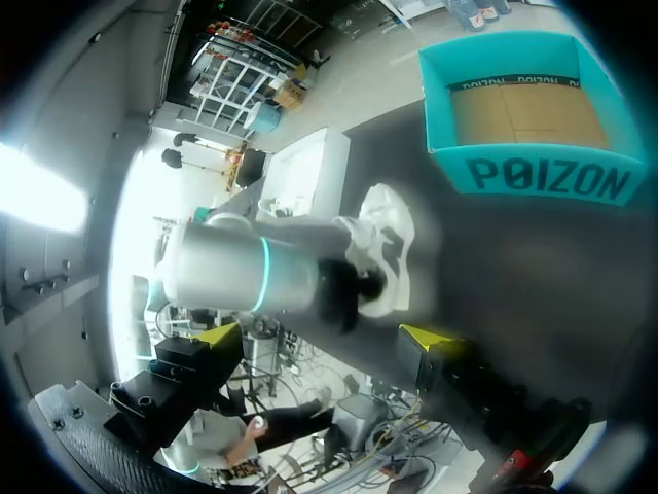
Next: the shoe seen at (x=386, y=242) or pixel (x=230, y=133), which is closer to the camera? Answer: The shoe seen at (x=386, y=242)
Estimate how far from the lens pixel (x=396, y=253) is. Answer: 43.0 centimetres
Quick one: depth of pixel (x=223, y=87)? Answer: 301.3 centimetres
